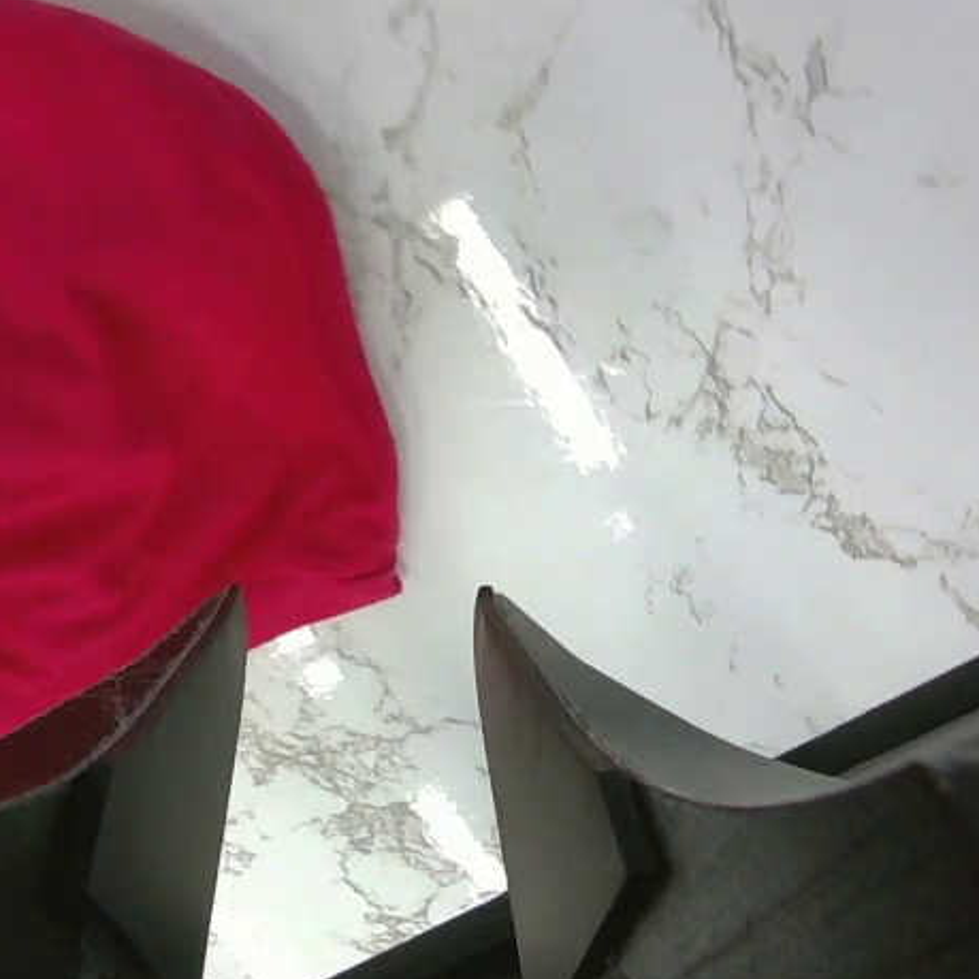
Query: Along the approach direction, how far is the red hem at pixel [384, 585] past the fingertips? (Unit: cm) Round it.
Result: 5
